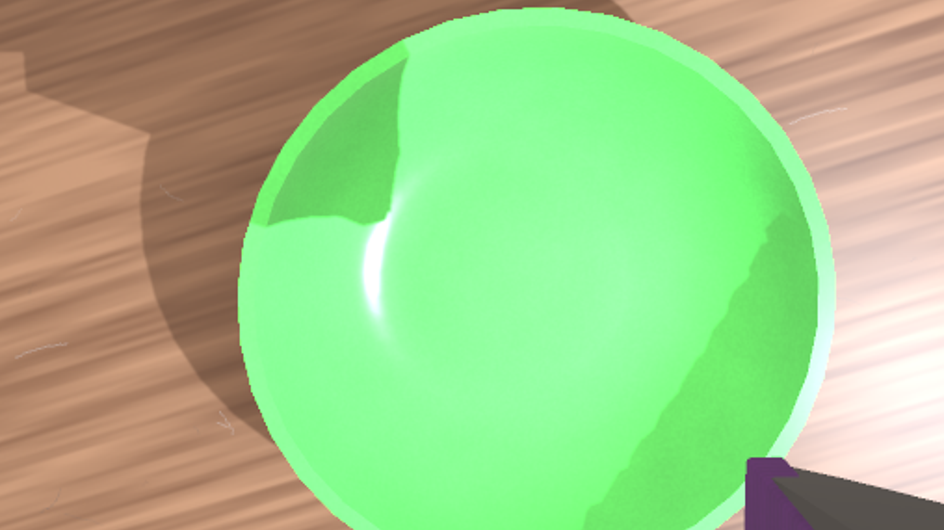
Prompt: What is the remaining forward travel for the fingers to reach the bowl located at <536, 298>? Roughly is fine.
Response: ~7 cm.

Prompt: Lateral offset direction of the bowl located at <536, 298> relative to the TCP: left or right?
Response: Right.

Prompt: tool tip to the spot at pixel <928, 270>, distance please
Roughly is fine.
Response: ~14 cm.

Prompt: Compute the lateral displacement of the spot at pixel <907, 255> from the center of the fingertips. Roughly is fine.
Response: Right 11 cm.

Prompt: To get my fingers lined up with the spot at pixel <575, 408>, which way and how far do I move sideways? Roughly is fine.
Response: Right 4 cm.

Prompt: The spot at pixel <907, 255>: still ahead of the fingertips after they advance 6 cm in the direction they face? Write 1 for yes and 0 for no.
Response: 1

